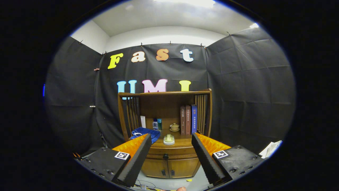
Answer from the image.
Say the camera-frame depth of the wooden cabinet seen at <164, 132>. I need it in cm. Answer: 71.2
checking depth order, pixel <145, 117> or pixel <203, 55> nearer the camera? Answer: pixel <145, 117>
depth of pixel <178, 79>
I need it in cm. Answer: 118.0
